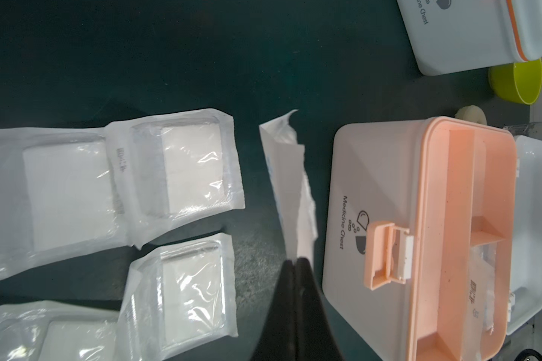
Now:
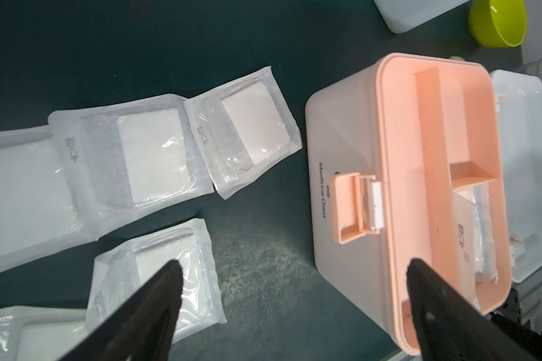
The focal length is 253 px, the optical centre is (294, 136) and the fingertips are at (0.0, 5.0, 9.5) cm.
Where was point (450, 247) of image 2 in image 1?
[459, 299]
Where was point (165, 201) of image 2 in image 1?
[198, 213]
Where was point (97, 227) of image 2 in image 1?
[137, 236]
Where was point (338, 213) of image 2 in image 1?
[373, 260]
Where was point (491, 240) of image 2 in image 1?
[492, 294]
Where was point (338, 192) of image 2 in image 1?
[375, 240]
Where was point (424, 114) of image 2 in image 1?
[453, 170]
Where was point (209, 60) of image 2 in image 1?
[254, 79]
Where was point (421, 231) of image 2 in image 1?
[434, 279]
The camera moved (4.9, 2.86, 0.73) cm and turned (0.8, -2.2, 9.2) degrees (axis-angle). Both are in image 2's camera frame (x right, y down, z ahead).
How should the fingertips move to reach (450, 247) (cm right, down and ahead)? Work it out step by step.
Match in image 1: (459, 299)
Lens distortion: small
With the camera's turn undone = (459, 299) rotated by (-0.8, 2.2, -9.2) degrees = (500, 278)
Parallax in x = 500 − 450 = 50 px
Pixels from centre = 500 − 294 = 206 px
Depth = (focal length × move right − pixels from centre × move ahead) ÷ parallax = (253 × 4.9 − 206 × 0.73) ÷ 50 = (1239.7 − 150.38) ÷ 50 = 1089.32 ÷ 50 = 21.8 cm
Right of the camera ≈ 13.5 cm
Down from the camera ≈ 9.0 cm
From the fingertips = (right, down, depth) − fingertips = (13.5, 9.0, 21.8) − (0.0, 5.0, 9.5) = (13.5, 4.0, 12.3) cm
Is that point where the fingertips would close? no
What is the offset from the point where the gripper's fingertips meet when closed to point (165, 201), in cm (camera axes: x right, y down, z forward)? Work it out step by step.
Match in image 1: (198, 213)
Lens distortion: small
With the camera's turn undone = (198, 213) rotated by (-0.8, 2.2, -9.2) degrees = (222, 229)
Parallax in x = 222 − 165 = 57 px
Pixels from centre = 222 − 294 = -72 px
Depth = (focal length × move right − pixels from centre × move ahead) ÷ parallax = (253 × 4.9 − (-72) × 0.73) ÷ 57 = (1239.7 − (-52.56)) ÷ 57 = 1292.26 ÷ 57 = 22.7 cm
Right of the camera ≈ -11.6 cm
Down from the camera ≈ 5.5 cm
From the fingertips = (right, down, depth) − fingertips = (-11.6, 5.5, 22.7) − (0.0, 5.0, 9.5) = (-11.6, 0.5, 13.2) cm
Is that point where the fingertips would close? no
